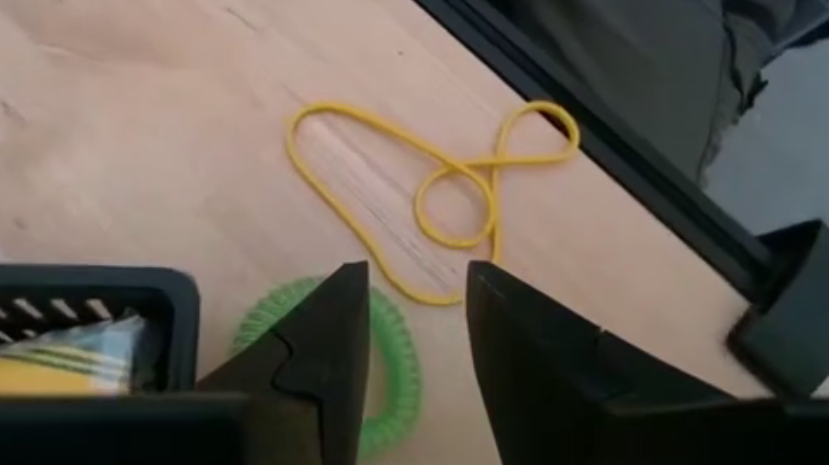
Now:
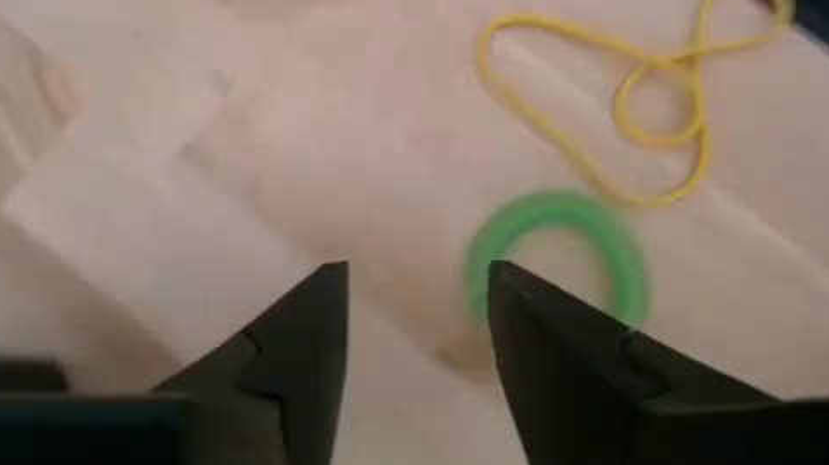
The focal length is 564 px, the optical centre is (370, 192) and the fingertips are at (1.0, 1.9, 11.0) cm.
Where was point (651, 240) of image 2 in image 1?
[431, 342]
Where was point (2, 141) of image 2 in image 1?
out of view
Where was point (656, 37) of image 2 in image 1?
[461, 143]
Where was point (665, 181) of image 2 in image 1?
[453, 281]
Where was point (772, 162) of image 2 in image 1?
[554, 275]
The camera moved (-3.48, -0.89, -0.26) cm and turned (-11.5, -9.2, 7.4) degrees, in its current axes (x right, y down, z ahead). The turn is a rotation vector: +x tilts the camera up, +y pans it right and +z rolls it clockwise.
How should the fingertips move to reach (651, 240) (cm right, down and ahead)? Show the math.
Same point in image 1: (431, 342)
Lens distortion: small
Without the rotation = (431, 342) rotated by (11.5, 9.2, -7.4) degrees = (534, 214)
Shift in x = 534 − 651 = -117 px
Pixels from centre = 534 − 370 = 164 px
Depth = (focal length × move right − pixels from centre × move ahead) ÷ shift = (564 × (-3.48) − 164 × (-0.26)) ÷ (-117) = (-1962.72 − (-42.64)) ÷ (-117) = -1920.08 ÷ (-117) = 16.4 cm
Right of the camera = (x − centre x) × depth ÷ focal length = (651 − 370) × 16.4 ÷ 564 = 8.2 cm
Down from the camera = (y − centre y) × depth ÷ focal length = (240 − 192) × 16.4 ÷ 564 = 1.4 cm
Offset = (right, down, depth) − fingertips = (8.2, 1.4, 16.4) − (1.0, 1.9, 11.0) = (7.2, -0.5, 5.4) cm
Between the fingers? no
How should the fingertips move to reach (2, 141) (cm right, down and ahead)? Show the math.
Same point in image 1: out of view, so can't triangulate
Estimated depth ≈ 17.2 cm
Right of the camera ≈ -11.4 cm
Down from the camera ≈ -1.6 cm
Offset = (right, down, depth) − fingertips = (-11.4, -1.6, 17.2) − (1.0, 1.9, 11.0) = (-12.4, -3.5, 6.2) cm
Between the fingers? no
